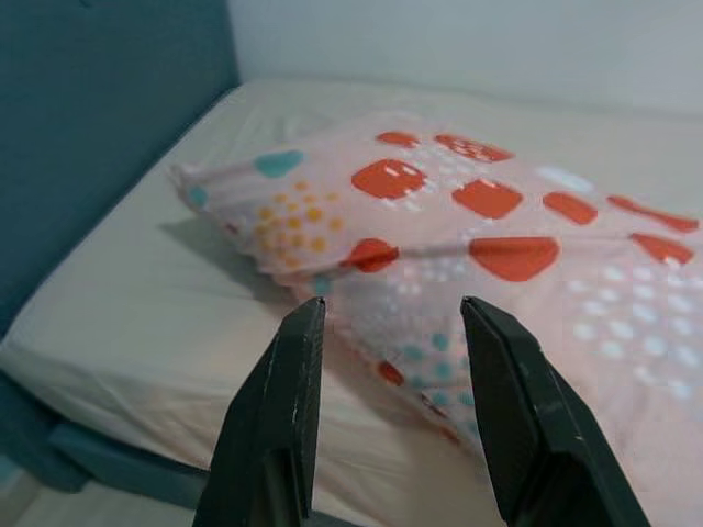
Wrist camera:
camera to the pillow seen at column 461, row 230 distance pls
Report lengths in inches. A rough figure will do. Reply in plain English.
Roughly 15 inches from the viewpoint.
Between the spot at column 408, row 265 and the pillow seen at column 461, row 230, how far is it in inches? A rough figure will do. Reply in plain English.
approx 2 inches
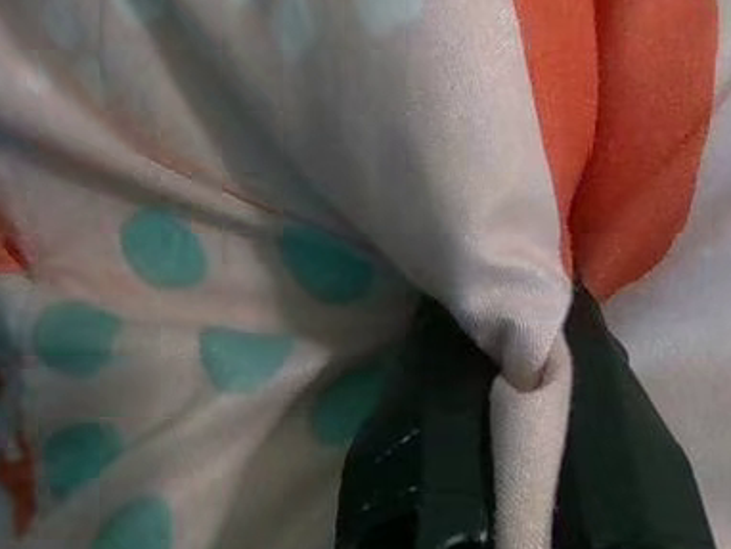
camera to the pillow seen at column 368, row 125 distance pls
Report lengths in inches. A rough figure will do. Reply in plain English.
Roughly 3 inches from the viewpoint.
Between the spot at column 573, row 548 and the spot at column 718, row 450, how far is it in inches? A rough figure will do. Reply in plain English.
approx 1 inch
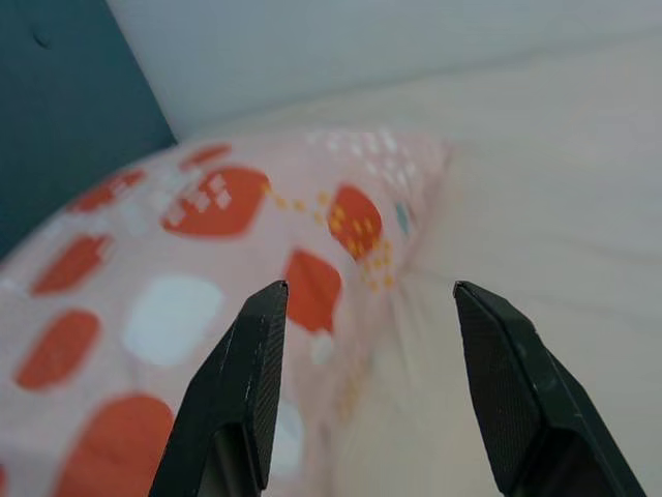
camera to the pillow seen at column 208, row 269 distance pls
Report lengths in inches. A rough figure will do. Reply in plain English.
Roughly 10 inches from the viewpoint.
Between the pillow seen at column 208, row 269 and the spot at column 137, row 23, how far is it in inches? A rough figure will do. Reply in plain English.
approx 29 inches
